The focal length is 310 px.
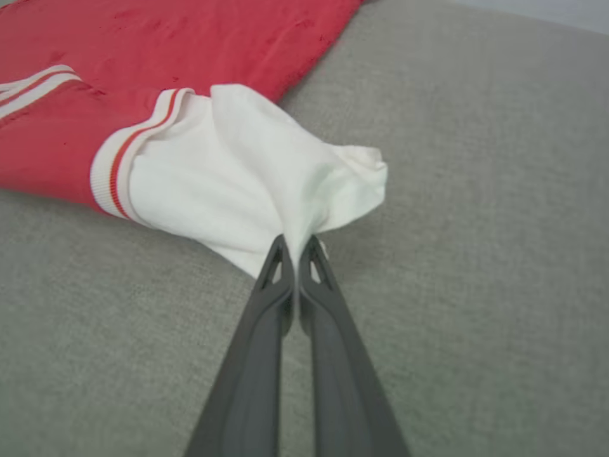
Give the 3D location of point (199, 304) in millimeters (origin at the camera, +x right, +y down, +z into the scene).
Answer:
(-50, 36, 145)

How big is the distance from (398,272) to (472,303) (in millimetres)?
38

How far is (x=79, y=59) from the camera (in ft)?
0.735

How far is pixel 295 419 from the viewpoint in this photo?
128mm

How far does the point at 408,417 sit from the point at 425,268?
69 millimetres

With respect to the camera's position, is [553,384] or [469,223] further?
[469,223]

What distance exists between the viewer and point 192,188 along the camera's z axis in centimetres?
13.8

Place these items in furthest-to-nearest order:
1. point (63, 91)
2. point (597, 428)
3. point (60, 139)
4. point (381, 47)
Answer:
point (381, 47) → point (63, 91) → point (60, 139) → point (597, 428)

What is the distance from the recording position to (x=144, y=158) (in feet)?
0.489

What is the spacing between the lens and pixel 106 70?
0.215 metres

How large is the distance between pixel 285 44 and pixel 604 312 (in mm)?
264

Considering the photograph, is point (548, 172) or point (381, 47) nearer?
point (548, 172)

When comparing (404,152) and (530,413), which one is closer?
(530,413)

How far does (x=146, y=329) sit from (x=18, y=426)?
2.60 inches

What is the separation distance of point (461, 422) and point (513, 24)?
1.159 ft

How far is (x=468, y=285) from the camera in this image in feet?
0.515

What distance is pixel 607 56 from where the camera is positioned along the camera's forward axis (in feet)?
0.928

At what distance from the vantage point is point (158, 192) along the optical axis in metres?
0.141

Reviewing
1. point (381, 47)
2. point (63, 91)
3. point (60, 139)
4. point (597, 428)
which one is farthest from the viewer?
point (381, 47)

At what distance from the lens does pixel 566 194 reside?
7.43 inches

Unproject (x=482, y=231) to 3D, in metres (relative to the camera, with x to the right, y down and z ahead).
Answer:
(0.098, 0.001, 0.172)

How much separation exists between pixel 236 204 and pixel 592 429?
7.19 inches

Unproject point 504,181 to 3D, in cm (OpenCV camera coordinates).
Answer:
(12.1, -2.8, 18.9)
